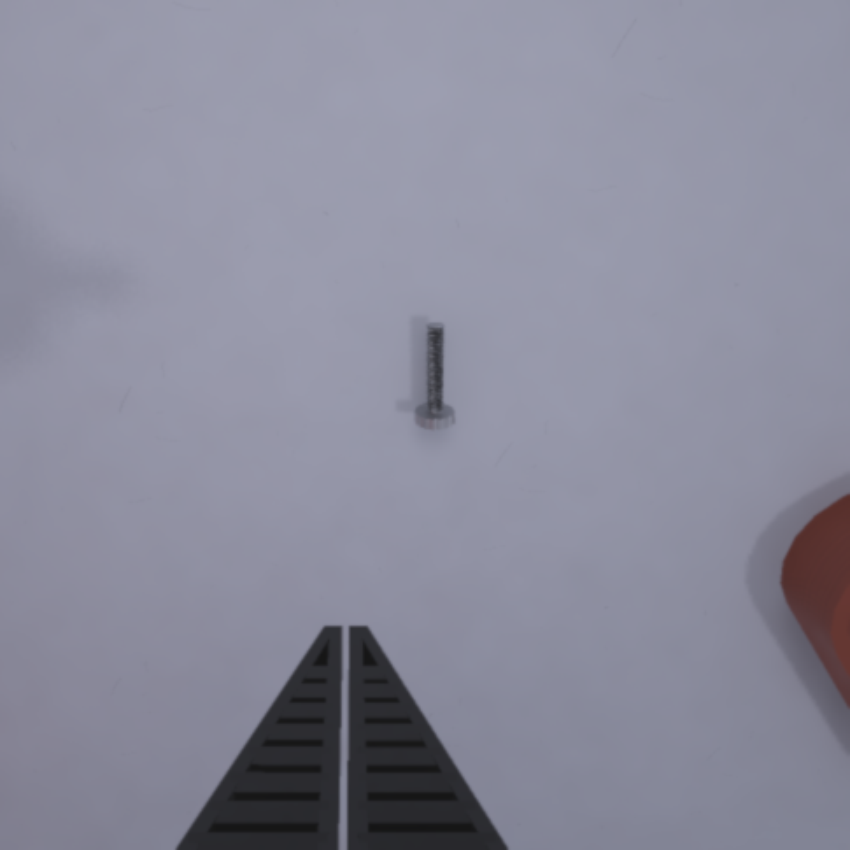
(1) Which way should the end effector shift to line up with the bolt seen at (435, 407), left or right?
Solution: right
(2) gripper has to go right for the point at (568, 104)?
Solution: Yes.
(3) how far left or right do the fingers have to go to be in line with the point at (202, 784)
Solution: Best guess: 9.8 cm left.
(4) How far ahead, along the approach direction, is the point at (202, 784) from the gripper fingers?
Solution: Approximately 17.5 cm.
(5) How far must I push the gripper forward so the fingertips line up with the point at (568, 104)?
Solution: Close to 18.3 cm.
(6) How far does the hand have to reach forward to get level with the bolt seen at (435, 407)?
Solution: 16.8 cm forward.
